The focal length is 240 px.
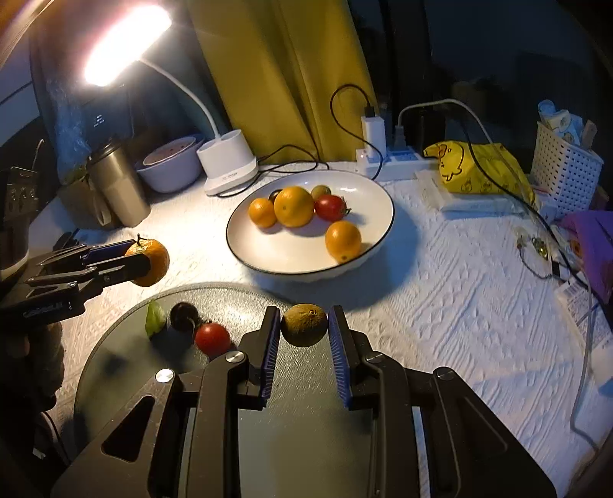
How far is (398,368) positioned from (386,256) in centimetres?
15.6

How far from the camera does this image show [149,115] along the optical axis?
1.324 feet

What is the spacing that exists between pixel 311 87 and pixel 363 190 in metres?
0.188

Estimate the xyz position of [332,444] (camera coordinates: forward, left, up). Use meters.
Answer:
(0.110, -0.018, -0.121)

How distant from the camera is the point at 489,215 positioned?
221mm

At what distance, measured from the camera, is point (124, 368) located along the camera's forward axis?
0.534 feet

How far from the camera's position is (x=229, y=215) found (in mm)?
321

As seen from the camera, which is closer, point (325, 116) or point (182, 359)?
point (182, 359)

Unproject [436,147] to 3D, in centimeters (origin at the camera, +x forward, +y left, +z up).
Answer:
(24.9, -17.1, 13.3)

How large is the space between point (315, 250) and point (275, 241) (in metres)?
0.048

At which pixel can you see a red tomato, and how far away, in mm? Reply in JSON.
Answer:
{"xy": [330, 207], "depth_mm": 241}

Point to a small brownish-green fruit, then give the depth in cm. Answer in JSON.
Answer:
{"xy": [305, 325], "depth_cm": 11.5}

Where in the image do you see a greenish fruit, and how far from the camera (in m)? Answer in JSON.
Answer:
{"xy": [321, 190], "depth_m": 0.266}

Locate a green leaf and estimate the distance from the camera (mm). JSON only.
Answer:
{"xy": [155, 318], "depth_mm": 202}

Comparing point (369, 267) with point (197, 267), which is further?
point (197, 267)

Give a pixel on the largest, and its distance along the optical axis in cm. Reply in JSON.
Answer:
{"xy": [294, 206], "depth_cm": 23.4}

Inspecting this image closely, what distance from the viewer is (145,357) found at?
172 millimetres

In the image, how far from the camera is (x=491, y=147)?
22.3 centimetres

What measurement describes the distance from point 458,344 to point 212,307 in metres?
0.214

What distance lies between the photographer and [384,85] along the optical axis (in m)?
0.318

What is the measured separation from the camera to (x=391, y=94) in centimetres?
32.0

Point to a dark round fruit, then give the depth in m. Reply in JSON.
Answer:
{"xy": [184, 316], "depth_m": 0.179}

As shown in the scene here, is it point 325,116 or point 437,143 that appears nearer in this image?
point 437,143
